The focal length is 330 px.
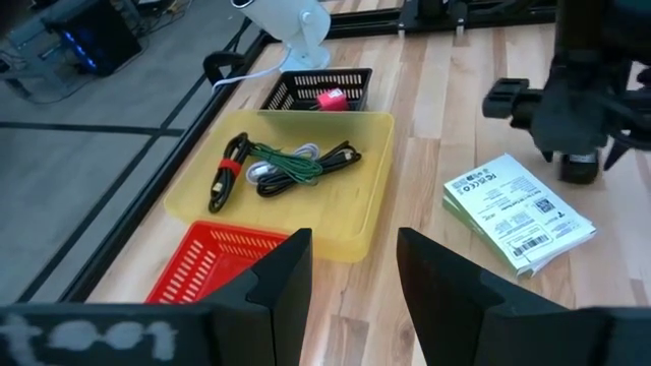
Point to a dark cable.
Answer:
(227,172)

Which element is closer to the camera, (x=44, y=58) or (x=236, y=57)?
(x=236, y=57)

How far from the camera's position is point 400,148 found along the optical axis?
463mm

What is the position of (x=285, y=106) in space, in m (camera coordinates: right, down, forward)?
(-0.071, -0.133, 0.551)

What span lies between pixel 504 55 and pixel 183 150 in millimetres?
560

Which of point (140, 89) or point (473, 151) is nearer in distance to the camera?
point (473, 151)

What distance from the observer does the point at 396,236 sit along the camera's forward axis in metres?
0.378

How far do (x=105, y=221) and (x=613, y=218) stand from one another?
1992 mm

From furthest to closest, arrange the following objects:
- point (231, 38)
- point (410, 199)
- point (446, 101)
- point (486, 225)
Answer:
point (231, 38) > point (446, 101) > point (410, 199) > point (486, 225)

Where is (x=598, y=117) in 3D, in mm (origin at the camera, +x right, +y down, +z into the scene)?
(224, -57, 269)

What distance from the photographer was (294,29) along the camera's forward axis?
1.864 ft

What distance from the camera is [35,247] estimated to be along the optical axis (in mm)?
1683

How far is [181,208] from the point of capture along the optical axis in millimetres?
413

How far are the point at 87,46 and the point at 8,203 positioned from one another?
137.8cm

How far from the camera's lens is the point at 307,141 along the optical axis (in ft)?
1.600

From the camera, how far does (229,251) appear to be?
1.312ft

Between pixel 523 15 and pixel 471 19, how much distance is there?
0.278ft

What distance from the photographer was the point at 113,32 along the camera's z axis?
2.759 meters
